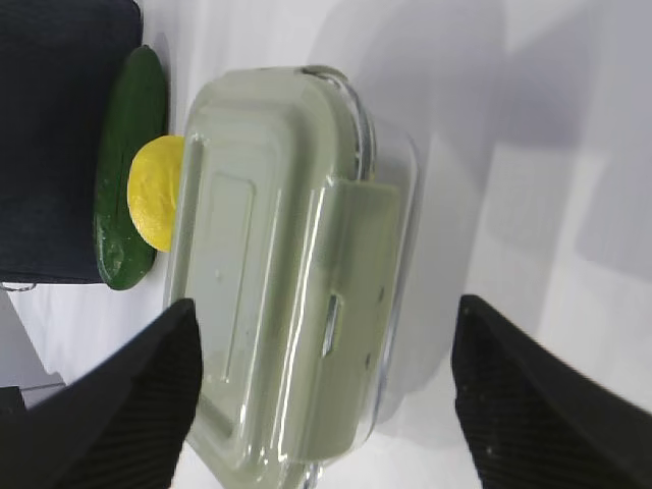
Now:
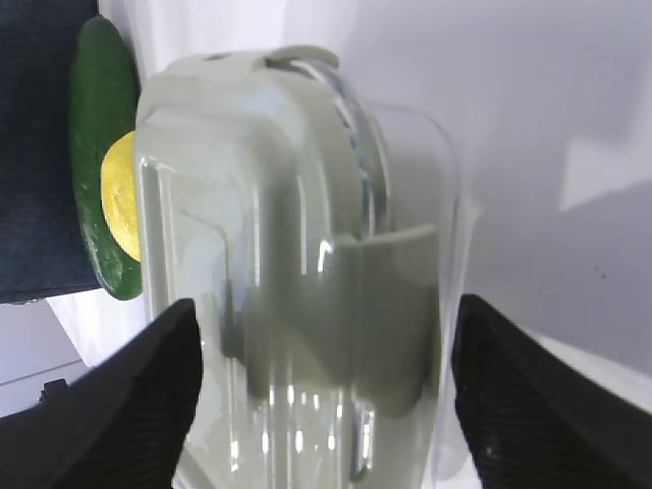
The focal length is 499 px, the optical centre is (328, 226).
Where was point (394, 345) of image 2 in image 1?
[363, 261]
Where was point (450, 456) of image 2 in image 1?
[391, 401]
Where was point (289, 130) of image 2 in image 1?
[315, 110]
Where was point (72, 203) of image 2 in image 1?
[87, 198]
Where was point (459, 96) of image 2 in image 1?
[427, 123]
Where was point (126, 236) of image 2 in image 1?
[144, 219]
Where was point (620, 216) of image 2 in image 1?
[521, 204]
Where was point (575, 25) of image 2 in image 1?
[502, 81]
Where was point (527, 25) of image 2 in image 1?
[474, 79]
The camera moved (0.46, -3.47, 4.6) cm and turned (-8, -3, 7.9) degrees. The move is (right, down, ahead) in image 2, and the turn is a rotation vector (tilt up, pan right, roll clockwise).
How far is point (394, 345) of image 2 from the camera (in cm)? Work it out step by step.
Match in image 1: (363, 261)
Lens distortion: small
Without the rotation = (363, 261) rotated by (8, 3, -7.9) degrees = (389, 184)
Parallax in y = 184 - 345 = -161 px
Pixels from centre = 184 - 226 = -42 px
Depth = (focal length · move down - pixels from centre · move ahead) / parallax = (499 · (-3.47) - (-42) · 4.6) / (-161) = (-1731.53 - (-193.2)) / (-161) = -1538.33 / (-161) = 9.6 cm
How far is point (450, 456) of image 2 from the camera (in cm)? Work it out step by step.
Match in image 1: (391, 401)
Lens distortion: small
Without the rotation = (391, 401) rotated by (8, 3, -7.9) degrees = (433, 316)
Parallax in y = 316 - 456 = -140 px
Pixels from centre = 316 - 226 = 90 px
Depth = (focal length · move down - pixels from centre · move ahead) / parallax = (499 · (-3.47) - 90 · 4.6) / (-140) = (-1731.53 - 414) / (-140) = -2145.53 / (-140) = 15.3 cm
